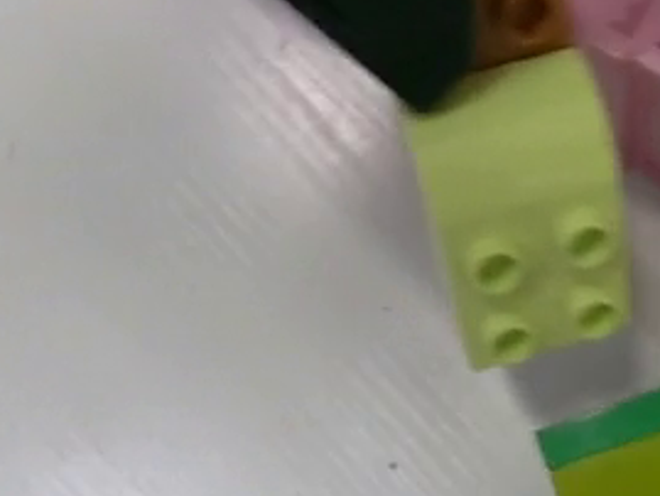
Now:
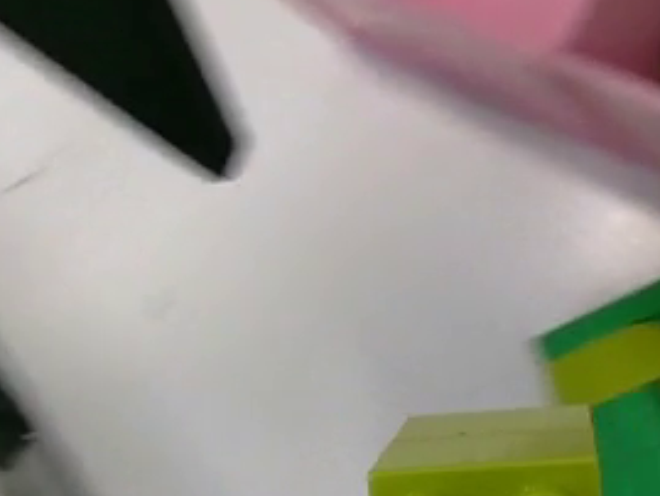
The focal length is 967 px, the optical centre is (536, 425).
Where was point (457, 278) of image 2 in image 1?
[371, 301]
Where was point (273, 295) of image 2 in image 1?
[62, 292]
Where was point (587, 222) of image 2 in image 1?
hidden
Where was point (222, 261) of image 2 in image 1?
out of view
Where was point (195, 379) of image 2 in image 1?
out of view
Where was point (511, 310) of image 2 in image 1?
[456, 357]
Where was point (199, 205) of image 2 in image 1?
out of view
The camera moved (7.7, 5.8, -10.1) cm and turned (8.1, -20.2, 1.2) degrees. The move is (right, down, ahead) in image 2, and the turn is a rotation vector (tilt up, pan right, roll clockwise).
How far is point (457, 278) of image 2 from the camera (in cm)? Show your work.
In image 1: (371, 301)
Lens distortion: small
Corrected for the turn = (371, 301) rotated by (-8.1, 20.2, -1.2) degrees = (715, 440)
Shift in x = 715 - 457 = 258 px
Pixels from centre = 715 - 536 = 179 px
Depth = (focal length * move right - pixels from centre * move ahead) / shift = (967 * 7.7 - 179 * (-10.1)) / 258 = (7445.9 - (-1807.9)) / 258 = 9253.8 / 258 = 35.9 cm
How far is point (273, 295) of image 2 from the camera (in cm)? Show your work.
In image 1: (62, 292)
Lens distortion: small
Corrected for the turn = (62, 292) rotated by (-8.1, 20.2, -1.2) degrees = (437, 443)
Shift in x = 437 - 273 = 164 px
Pixels from centre = 437 - 536 = -99 px
Depth = (focal length * move right - pixels from centre * move ahead) / shift = (967 * 7.7 - (-99) * (-10.1)) / 164 = (7445.9 - 999.9) / 164 = 6446 / 164 = 39.3 cm
